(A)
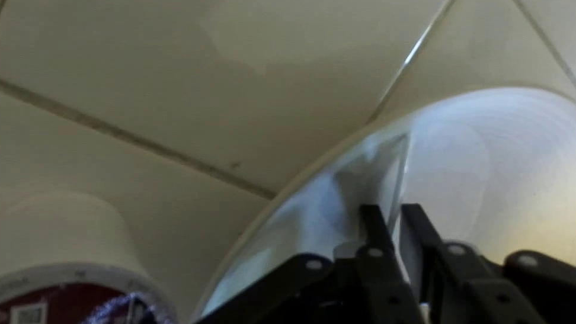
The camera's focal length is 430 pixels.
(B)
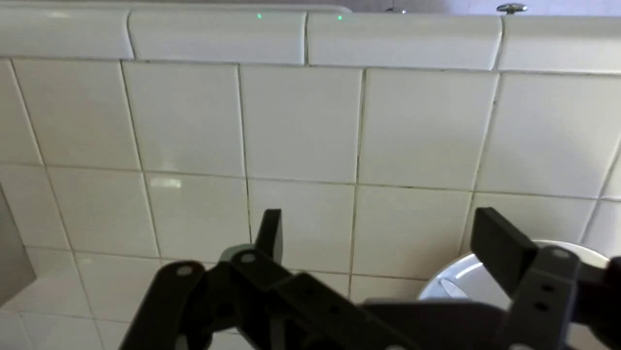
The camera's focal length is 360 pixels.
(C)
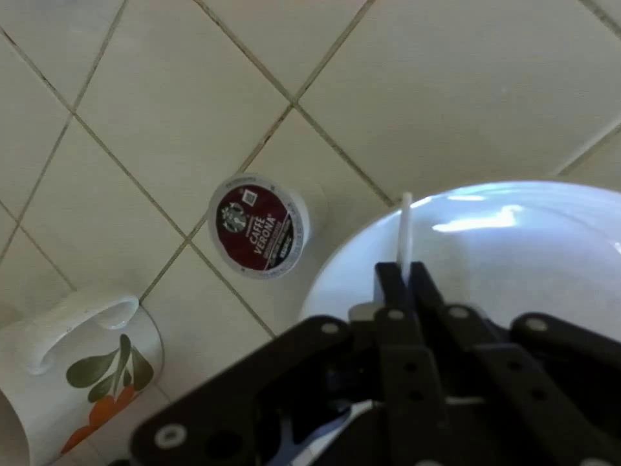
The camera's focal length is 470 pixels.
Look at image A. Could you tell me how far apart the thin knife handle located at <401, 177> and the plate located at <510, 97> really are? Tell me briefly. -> Looks like 5.3 cm.
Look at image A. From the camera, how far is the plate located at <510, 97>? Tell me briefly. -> It's roughly 16.6 cm from the lens.
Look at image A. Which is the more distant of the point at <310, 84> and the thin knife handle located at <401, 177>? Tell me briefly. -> The thin knife handle located at <401, 177>, by depth.
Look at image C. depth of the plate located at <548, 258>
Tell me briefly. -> About 20.5 cm.
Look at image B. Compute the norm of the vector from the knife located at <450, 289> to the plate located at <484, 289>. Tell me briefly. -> Somewhere around 4.0 cm.
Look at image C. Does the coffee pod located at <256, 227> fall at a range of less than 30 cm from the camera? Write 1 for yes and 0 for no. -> 1
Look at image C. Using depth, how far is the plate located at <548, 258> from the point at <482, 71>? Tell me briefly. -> Close to 8.6 cm.
